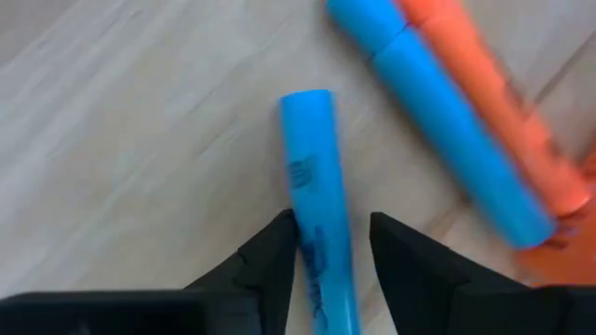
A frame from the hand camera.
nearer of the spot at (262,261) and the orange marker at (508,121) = the spot at (262,261)
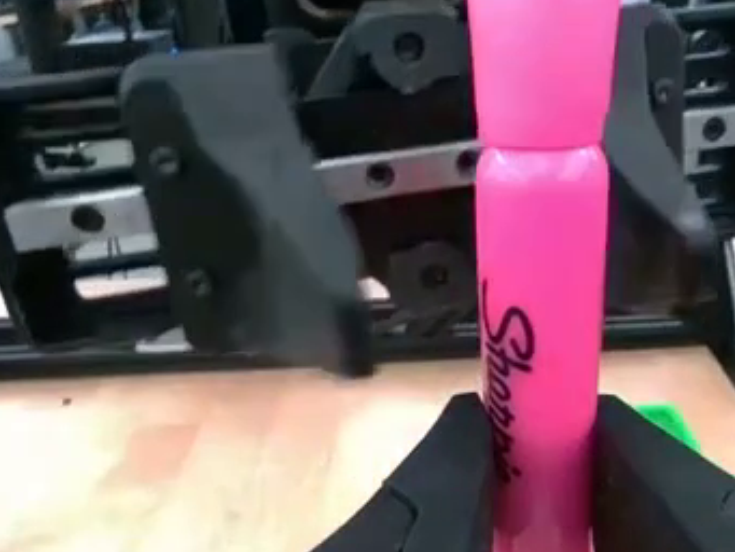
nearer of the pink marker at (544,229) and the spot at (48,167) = the pink marker at (544,229)
